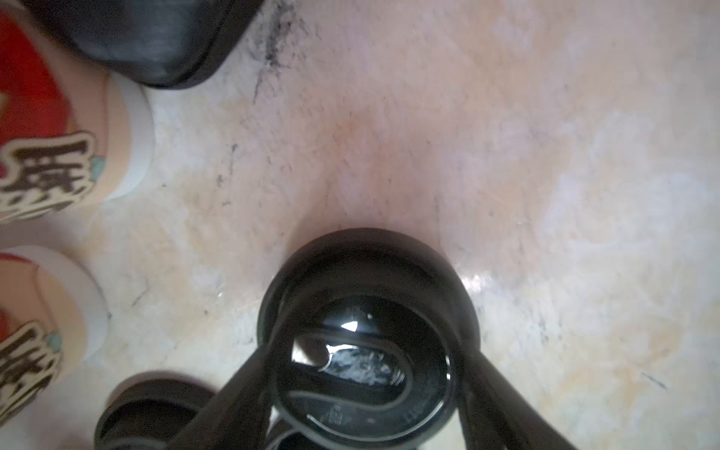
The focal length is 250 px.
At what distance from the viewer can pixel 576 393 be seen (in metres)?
0.120

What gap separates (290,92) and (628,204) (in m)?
0.136

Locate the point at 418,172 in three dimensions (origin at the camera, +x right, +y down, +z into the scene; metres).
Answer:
(0.022, -0.018, 0.100)

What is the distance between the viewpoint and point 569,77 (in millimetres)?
88

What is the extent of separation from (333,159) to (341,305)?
52mm

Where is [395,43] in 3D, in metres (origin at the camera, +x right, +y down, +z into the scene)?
(0.012, -0.059, 0.090)

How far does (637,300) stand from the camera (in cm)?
10.7

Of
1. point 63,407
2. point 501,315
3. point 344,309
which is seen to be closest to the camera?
point 344,309

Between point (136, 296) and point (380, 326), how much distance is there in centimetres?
12.2

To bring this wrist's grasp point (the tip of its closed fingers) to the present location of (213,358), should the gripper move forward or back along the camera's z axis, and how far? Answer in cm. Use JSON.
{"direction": "forward", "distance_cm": 3.3}

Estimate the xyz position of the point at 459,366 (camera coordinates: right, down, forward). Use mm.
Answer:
(34, 47, 88)

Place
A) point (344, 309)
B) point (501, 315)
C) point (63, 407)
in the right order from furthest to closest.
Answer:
point (63, 407) > point (501, 315) > point (344, 309)

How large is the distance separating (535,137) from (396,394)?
10.2cm

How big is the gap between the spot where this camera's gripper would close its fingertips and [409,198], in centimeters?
6.2

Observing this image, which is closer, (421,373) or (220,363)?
(421,373)

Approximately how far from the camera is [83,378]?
0.138 metres

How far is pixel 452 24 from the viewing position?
0.087 meters

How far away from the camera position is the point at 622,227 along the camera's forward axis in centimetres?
10.0

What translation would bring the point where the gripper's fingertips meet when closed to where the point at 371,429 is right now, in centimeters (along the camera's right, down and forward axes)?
(0.3, 2.3, 0.1)

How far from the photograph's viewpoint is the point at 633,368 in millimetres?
114

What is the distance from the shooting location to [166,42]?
72 mm

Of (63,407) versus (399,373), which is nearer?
(399,373)

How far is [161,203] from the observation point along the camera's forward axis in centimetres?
11.0

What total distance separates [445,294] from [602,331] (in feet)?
0.266

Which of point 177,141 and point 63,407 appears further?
point 63,407

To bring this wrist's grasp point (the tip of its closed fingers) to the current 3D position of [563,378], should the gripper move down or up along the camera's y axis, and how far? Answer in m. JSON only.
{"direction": "down", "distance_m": 0.018}

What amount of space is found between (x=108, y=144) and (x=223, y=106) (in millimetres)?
39
